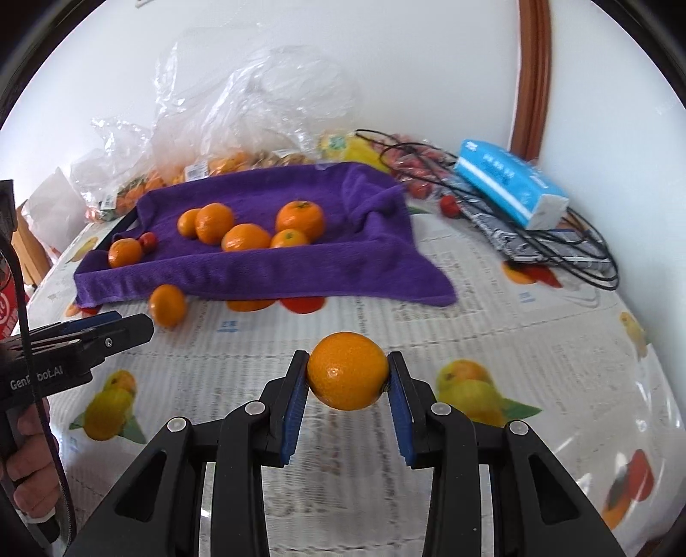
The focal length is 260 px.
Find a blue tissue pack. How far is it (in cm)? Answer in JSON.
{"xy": [515, 186], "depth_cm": 25.4}
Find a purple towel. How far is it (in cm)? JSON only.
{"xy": [365, 254], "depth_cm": 18.5}
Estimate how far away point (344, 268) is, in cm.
18.9
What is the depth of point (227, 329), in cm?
17.8
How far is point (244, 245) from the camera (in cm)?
19.4
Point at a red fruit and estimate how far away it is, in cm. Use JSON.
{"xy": [449, 205], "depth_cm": 29.2}
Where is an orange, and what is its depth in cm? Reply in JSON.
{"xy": [346, 366], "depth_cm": 10.0}
